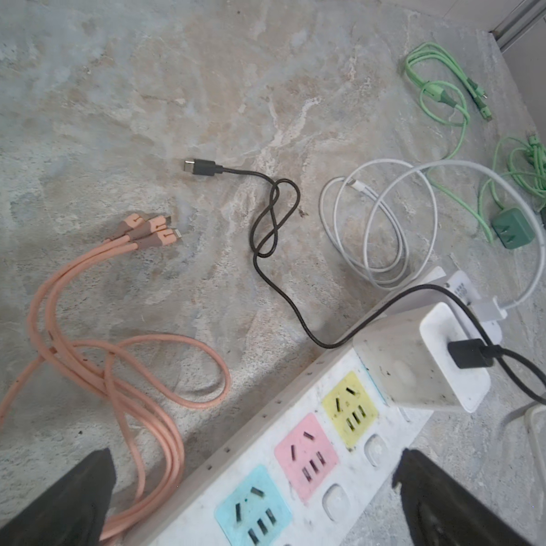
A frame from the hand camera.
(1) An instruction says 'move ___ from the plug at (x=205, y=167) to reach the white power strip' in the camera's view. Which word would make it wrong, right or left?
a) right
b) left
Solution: b
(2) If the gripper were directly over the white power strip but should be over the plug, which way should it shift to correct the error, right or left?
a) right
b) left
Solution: b
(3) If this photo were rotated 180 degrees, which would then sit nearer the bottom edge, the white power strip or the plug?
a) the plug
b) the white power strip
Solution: a
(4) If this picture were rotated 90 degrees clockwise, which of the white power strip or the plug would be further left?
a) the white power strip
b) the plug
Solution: a
